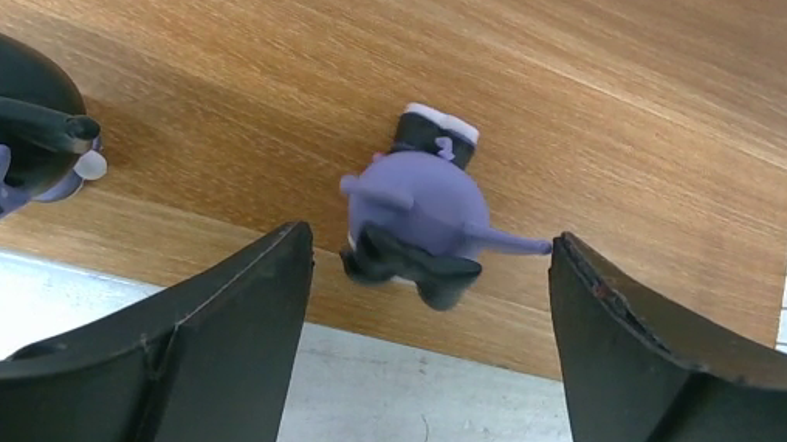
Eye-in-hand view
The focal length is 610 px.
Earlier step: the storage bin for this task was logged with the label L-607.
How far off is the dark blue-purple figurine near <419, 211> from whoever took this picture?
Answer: about 141 mm
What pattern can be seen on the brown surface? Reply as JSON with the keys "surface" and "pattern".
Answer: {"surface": "brown wooden surface", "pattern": "wood grain streaks"}
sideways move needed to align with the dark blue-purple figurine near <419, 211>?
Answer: 2 mm to the left
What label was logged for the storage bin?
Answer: L-607
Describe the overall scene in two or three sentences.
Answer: A small purple and black toy figure is on a wooden surface, seen from above between two dark gripper fingers. Part of another dark, rounded object with purple parts shows at the left edge. A pale grey-white surface runs along the bottom.
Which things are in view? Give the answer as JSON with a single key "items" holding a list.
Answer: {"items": ["purple and black toy figure", "dark rounded object with purple parts at the left edge", "wooden surface", "pale grey-white surface", "two dark gripper fingers"]}
